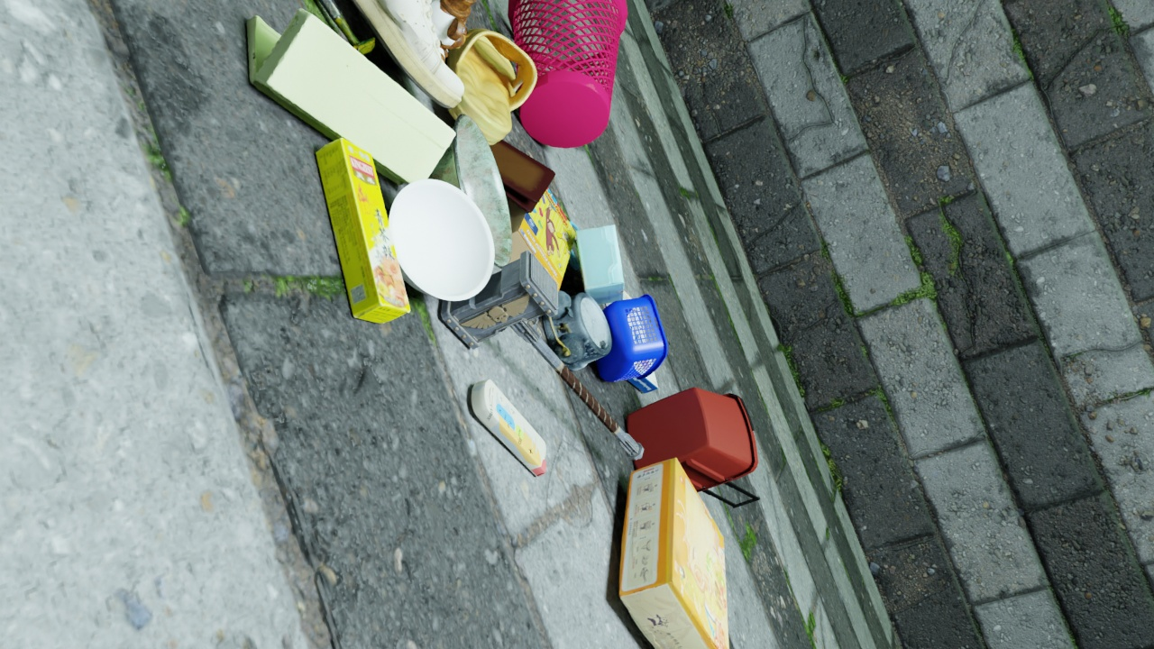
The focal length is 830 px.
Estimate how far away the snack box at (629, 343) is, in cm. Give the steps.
Endpoints: (644, 294), (644, 392)
Actual size ≈ 14.5 cm
Size in pixels = 392 − 294 = 98 px
Distance = focal length × actual size / size in pixels = 830 × 14.5 / 98 = 122.8 cm
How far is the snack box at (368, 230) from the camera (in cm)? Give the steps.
Endpoints: (340, 137), (385, 322)
Actual size ≈ 15.2 cm
Size in pixels = √((385 − 340)² + (322 − 137)²) = 190 px
Distance = focal length × actual size / size in pixels = 830 × 15.2 / 190 = 66.4 cm
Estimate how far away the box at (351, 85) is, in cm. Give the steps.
Endpoints: (247, 21), (437, 164)
Actual size ≈ 20.2 cm
Size in pixels = √((437 − 247)² + (164 − 21)²) = 238 px
Distance = focal length × actual size / size in pixels = 830 × 20.2 / 238 = 70.4 cm
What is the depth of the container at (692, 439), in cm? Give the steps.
Endpoints: (628, 433), (754, 433)
Actual size ≈ 17.2 cm
Size in pixels = 754 − 628 = 126 px
Distance = focal length × actual size / size in pixels = 830 × 17.2 / 126 = 113.3 cm
